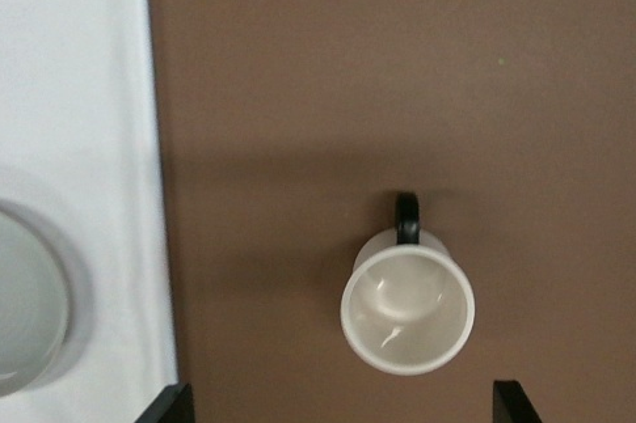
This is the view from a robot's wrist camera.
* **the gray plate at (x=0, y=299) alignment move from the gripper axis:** left: 32.3 centimeters; down: 5.6 centimeters
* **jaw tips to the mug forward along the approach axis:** 27.1 centimeters
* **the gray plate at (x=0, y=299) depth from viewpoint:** 44.9 centimeters
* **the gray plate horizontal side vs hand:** left
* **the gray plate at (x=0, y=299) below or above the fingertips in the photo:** above
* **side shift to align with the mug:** right: 4.1 centimeters
